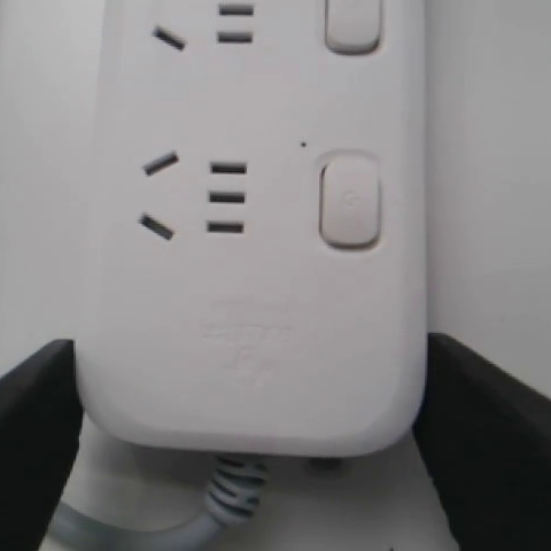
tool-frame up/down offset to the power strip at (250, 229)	Up 3.6 cm.
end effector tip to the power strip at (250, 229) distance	3.7 cm.
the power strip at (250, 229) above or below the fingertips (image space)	Above.
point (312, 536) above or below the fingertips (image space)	Below.
